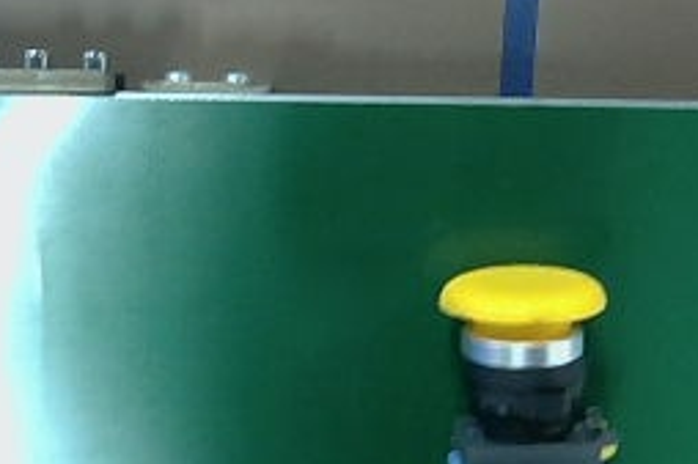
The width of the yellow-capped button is 2.0 cm.
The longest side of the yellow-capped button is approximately 4.1 cm.
